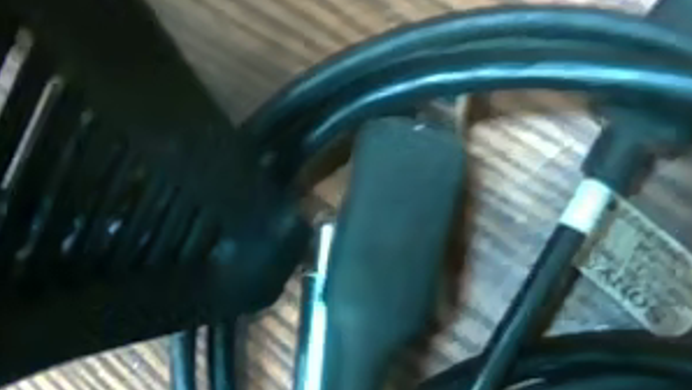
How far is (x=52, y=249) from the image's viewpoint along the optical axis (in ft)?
0.25

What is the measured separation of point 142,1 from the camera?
0.07 metres

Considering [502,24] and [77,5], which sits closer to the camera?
[77,5]

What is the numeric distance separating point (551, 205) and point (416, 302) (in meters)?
0.02

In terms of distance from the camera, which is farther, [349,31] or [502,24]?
[349,31]

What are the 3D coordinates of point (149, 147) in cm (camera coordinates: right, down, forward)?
(-2.1, -0.5, 8.0)

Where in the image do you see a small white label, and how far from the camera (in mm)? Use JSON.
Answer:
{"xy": [642, 277], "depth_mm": 96}

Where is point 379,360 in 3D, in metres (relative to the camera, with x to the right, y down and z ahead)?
(0.004, 0.021, 0.094)

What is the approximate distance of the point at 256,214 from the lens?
99mm

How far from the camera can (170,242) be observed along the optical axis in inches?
3.54

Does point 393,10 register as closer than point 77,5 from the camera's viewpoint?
No

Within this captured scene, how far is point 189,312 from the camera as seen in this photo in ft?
0.32

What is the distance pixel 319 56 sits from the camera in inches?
4.76

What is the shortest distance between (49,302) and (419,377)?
53 millimetres

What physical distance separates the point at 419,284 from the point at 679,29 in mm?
41

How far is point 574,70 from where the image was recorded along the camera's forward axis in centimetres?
8.8

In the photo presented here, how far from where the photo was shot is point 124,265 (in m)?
0.09
